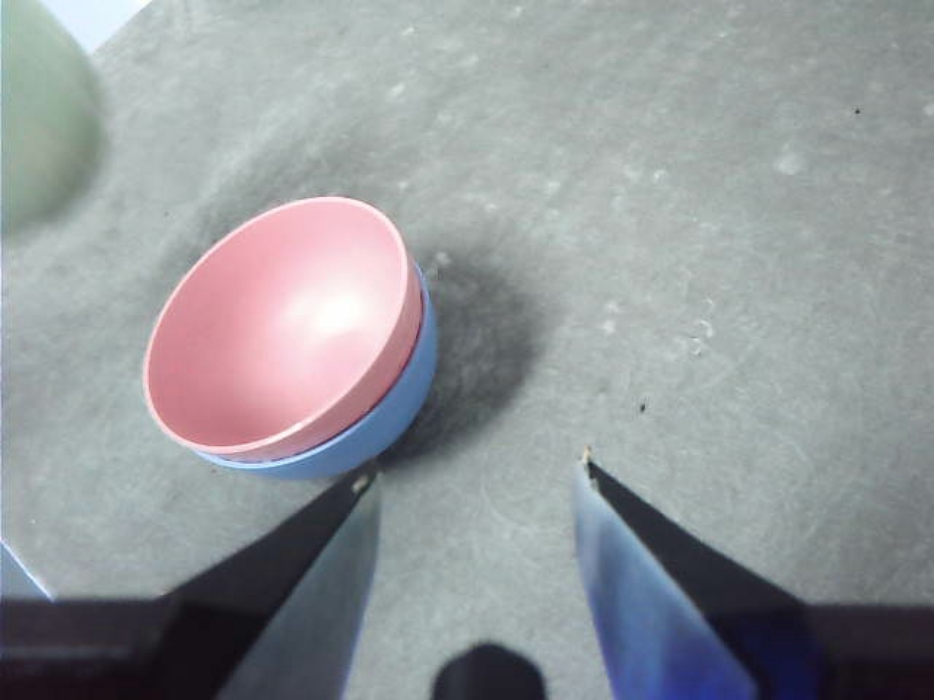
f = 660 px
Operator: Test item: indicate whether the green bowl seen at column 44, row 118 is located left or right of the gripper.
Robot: The side of the gripper that the green bowl seen at column 44, row 118 is on is the left.
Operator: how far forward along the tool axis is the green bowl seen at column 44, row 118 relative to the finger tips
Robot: Along where the gripper points, the separation between its tips and the green bowl seen at column 44, row 118 is 24.8cm.
